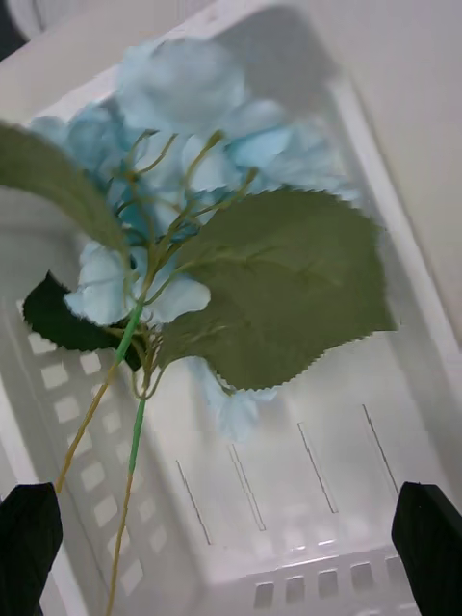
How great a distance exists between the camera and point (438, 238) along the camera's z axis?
0.894 feet

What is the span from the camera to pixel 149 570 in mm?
277

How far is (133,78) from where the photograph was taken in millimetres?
199

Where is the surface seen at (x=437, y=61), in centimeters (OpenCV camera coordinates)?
(14.9, -17.7, 26.6)

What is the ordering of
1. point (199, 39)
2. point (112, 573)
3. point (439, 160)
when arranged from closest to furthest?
point (199, 39) < point (112, 573) < point (439, 160)

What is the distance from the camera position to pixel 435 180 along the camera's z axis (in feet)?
0.89

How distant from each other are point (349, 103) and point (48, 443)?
0.29 meters

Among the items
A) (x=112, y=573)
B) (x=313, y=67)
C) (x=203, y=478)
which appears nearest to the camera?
(x=313, y=67)

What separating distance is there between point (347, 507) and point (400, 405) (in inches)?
3.52

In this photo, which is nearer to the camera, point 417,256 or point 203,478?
point 417,256

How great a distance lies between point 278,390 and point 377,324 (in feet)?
0.48

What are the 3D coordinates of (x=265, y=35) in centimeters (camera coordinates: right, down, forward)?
(1.9, -14.1, 19.2)

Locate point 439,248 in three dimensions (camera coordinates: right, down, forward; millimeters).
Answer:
(153, -43, 273)

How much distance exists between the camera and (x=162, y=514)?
310mm

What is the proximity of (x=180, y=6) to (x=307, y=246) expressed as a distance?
0.891 feet

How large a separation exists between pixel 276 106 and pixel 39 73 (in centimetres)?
26.8

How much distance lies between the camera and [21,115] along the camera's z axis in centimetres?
34.9

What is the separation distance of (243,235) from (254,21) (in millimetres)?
107

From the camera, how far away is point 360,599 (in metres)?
0.25

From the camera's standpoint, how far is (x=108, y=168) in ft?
0.71

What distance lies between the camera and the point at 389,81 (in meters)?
0.27

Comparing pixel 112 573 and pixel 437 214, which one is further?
pixel 437 214
